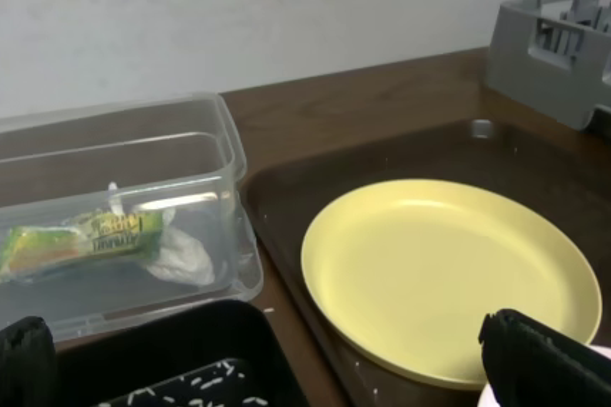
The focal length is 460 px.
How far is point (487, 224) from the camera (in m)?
0.354
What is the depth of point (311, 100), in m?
0.587
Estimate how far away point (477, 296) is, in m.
0.302
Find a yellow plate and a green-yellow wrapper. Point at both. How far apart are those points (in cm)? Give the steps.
Yellow plate: at (429, 254), depth ≈ 33.7 cm
Green-yellow wrapper: at (100, 235), depth ≈ 32.6 cm
Difference across the image ≈ 23.7 cm
Depth difference = 33.7 - 32.6 = 1.1 cm
Straight-line distance = √(difference across the image² + depth difference²) = √(23.7² + 1.1²) = 23.7 cm
